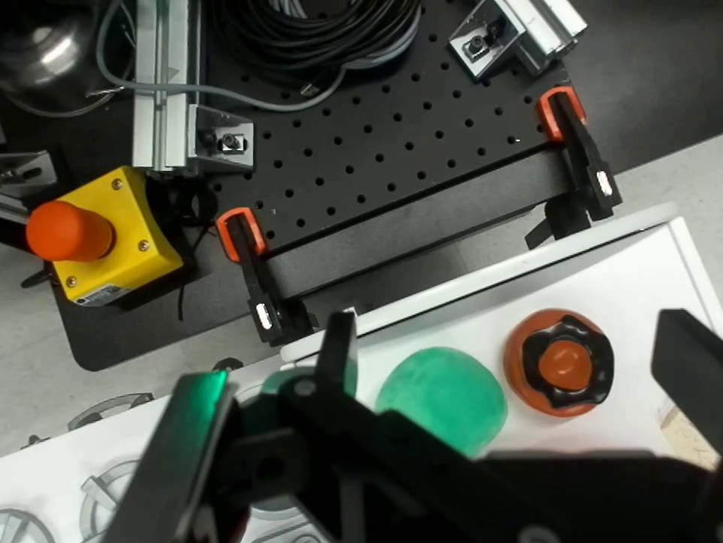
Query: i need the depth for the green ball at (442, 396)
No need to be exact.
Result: Roughly 27 cm.
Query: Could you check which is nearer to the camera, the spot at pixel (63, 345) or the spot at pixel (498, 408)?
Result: the spot at pixel (498, 408)
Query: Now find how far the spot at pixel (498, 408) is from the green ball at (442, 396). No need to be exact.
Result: Straight line: 3 cm.
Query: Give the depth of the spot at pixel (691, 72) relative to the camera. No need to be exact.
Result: The spot at pixel (691, 72) sits about 43 cm away.
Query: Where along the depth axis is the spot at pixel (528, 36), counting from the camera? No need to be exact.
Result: It's about 40 cm away.
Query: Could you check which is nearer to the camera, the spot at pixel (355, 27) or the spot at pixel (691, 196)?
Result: That would be the spot at pixel (355, 27).
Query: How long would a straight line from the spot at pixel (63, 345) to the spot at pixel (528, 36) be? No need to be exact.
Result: About 116 cm, straight-line.
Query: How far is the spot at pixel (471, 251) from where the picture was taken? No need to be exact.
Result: Its depth is about 111 cm.
